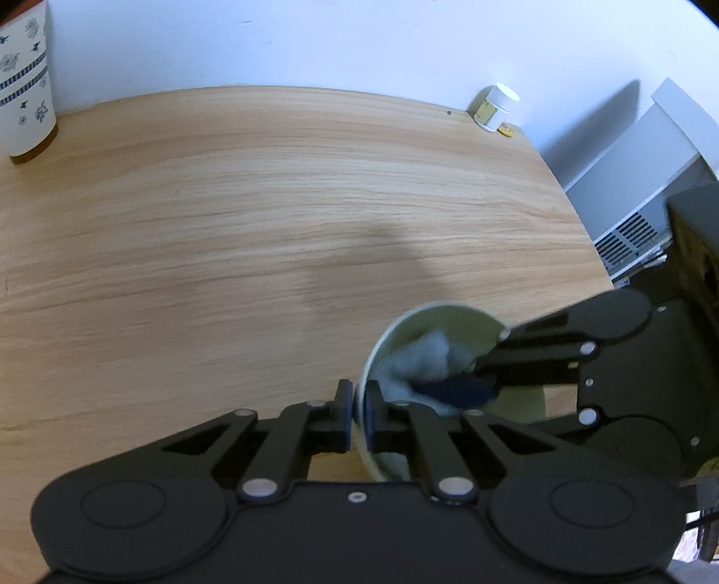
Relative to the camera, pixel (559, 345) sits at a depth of 0.150 m.
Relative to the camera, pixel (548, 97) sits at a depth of 0.403 m.
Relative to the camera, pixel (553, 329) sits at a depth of 0.158 m.
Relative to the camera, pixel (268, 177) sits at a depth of 0.256 m.
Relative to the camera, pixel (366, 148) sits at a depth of 0.308 m.
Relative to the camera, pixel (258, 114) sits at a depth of 0.285 m.
